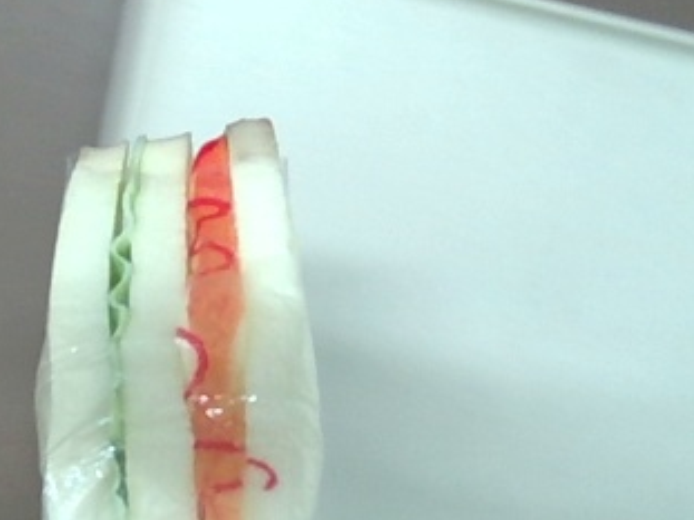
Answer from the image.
Relative to the camera, the tray @ (596,335) sits at a depth of 39.5 cm.
In camera coordinates, the point at (663,271) has a depth of 39.5 cm.
From the lens, the point at (177,302) is about 15.7 cm away.
The distance from the tray @ (596,335) to the point at (139,463) is 29.2 cm.
From the look of it, the point at (503,291) is 38.8 cm from the camera.
Between the point at (402,146) and the point at (139,463), the lens is nearest to the point at (139,463).
The z-distance from the camera to the point at (83,387) is 14.9 cm.
